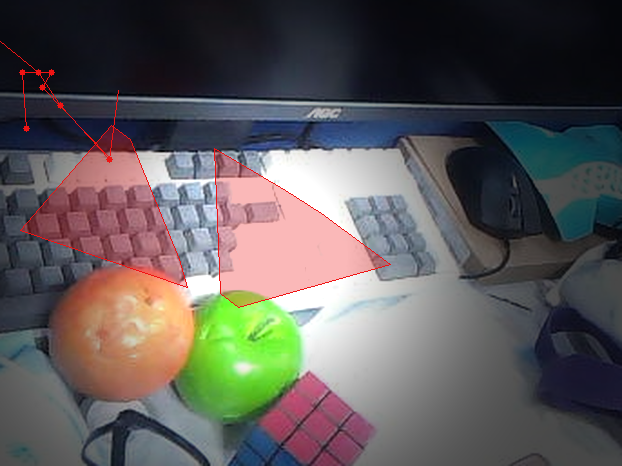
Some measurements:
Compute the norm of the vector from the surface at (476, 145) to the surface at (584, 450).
Just about 32.1 centimetres.
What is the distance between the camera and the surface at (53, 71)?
It's roughly 39.8 centimetres from the lens.
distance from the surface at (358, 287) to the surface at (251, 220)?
I get 9.5 centimetres.
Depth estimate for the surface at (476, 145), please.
That's 82.6 centimetres.
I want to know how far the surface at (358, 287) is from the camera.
Approximately 62.4 centimetres.
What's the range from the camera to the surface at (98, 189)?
Its depth is about 56.8 centimetres.
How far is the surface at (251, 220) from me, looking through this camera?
Roughly 61.0 centimetres from the viewpoint.
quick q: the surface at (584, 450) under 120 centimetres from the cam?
yes
